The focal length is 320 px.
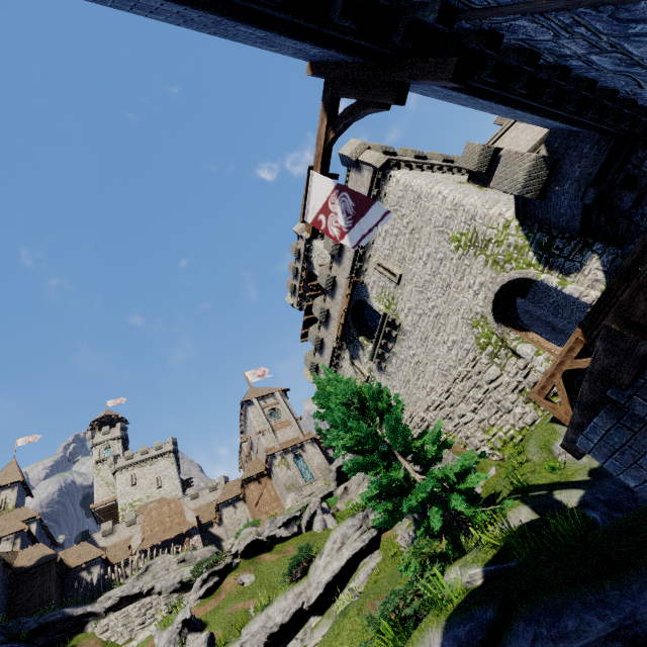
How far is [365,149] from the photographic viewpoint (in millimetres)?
20672

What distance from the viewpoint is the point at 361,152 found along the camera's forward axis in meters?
20.7

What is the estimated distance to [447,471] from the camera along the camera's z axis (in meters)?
9.60

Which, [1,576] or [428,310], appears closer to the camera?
[428,310]

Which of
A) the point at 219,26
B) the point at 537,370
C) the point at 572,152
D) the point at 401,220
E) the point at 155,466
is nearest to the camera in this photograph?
the point at 219,26

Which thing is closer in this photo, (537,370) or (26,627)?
(537,370)

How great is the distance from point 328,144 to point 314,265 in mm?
32602

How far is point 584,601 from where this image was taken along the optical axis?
4051 mm

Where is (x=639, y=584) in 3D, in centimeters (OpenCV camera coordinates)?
(371, 307, 380)

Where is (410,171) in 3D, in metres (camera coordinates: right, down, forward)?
(5.30, -9.22, 19.59)

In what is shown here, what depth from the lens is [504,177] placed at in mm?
12156

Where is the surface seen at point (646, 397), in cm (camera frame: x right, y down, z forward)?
(340, 78, 340)

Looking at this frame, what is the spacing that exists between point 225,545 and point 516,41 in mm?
46937

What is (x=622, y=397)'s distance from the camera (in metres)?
3.58

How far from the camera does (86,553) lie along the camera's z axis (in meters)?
33.1

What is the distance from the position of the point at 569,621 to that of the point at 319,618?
41.3 ft

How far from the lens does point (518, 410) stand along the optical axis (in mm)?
14367

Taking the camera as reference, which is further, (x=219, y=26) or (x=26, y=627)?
(x=26, y=627)

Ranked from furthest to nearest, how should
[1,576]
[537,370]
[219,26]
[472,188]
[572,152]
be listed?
[1,576]
[472,188]
[537,370]
[572,152]
[219,26]

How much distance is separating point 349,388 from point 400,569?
5.57 metres

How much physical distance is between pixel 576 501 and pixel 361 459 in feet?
18.9

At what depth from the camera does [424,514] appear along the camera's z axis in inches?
525

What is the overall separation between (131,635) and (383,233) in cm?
3240
